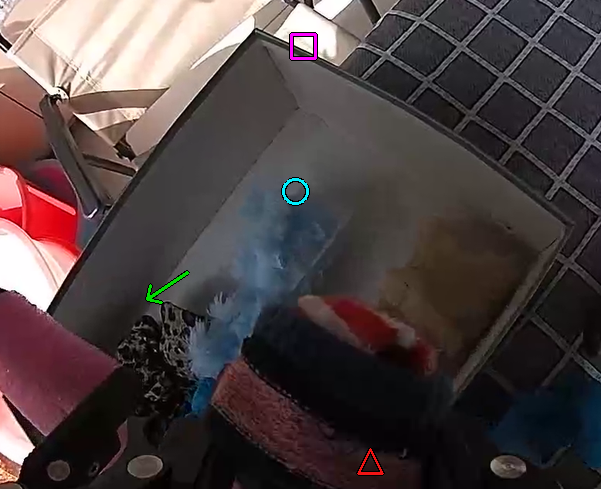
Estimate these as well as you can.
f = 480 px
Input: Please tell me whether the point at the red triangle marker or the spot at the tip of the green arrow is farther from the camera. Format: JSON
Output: {"result": "spot at the tip of the green arrow"}
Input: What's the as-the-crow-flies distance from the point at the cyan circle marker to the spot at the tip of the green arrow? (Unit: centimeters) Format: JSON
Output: {"result_cm": 13.6}
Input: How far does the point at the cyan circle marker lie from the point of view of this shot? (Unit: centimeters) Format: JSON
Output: {"result_cm": 33.5}
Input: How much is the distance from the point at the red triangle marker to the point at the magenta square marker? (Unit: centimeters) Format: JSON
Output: {"result_cm": 76.2}
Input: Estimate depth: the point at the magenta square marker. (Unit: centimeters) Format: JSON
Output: {"result_cm": 74.4}
